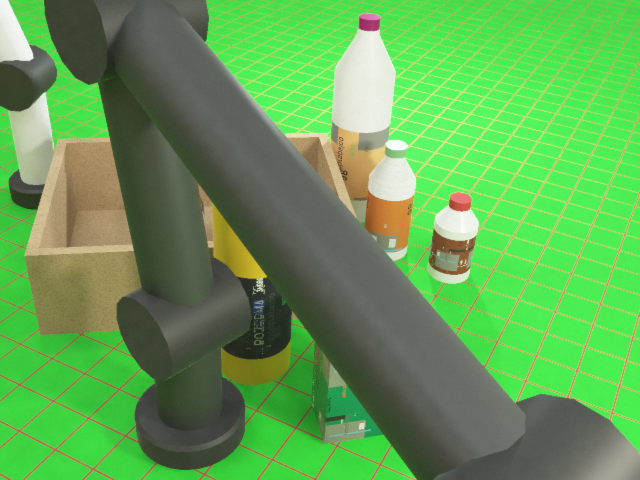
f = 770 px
Taking depth into account, the point at (x=330, y=312) and the bottle near (x=362, y=109) are 27.5 inches apart.
Looking through the camera, the point at (x=209, y=210) is about 47.4 inches away.
The range from the camera to the point at (x=104, y=345) is 37.0 inches.
Along the camera's viewing axis, the bottle near (x=362, y=109) is 43.1 inches out.
